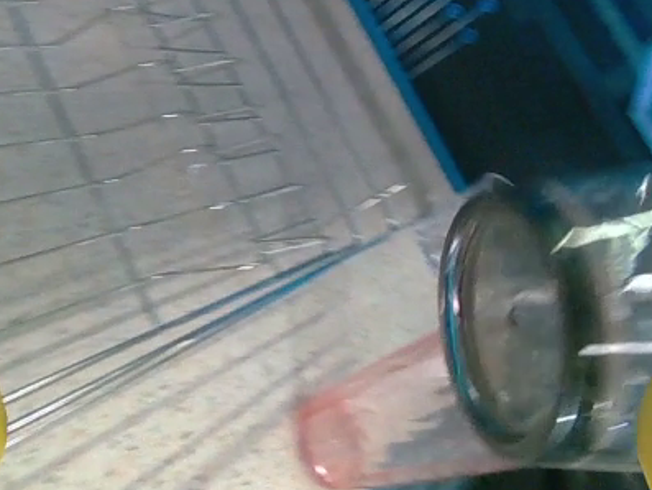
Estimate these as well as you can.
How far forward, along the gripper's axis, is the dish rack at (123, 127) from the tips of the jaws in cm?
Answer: Roughly 32.4 centimetres
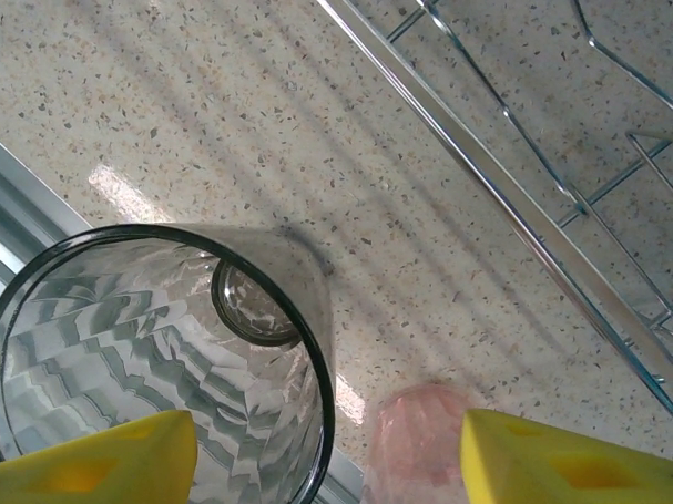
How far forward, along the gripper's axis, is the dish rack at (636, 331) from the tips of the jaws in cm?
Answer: Roughly 11.4 centimetres
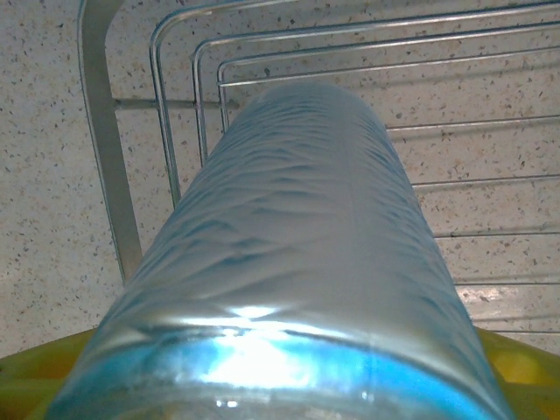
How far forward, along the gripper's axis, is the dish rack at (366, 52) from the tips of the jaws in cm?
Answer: Roughly 14.0 centimetres
